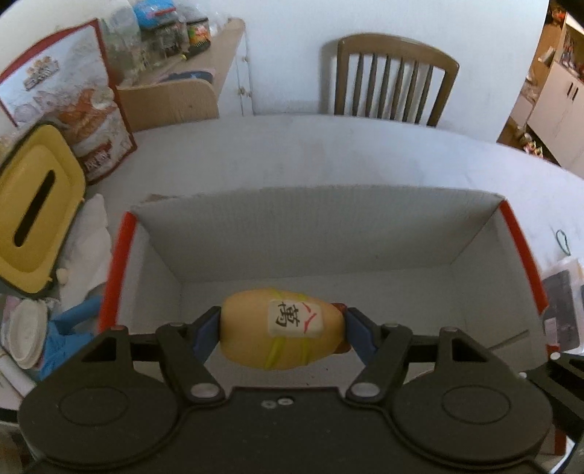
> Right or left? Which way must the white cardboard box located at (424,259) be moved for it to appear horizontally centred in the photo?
Left
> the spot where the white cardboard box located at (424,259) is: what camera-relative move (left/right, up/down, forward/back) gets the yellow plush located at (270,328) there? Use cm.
Right by 13.9 cm, then up by 2.8 cm, then forward by 11.2 cm
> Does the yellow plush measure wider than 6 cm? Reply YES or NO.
NO
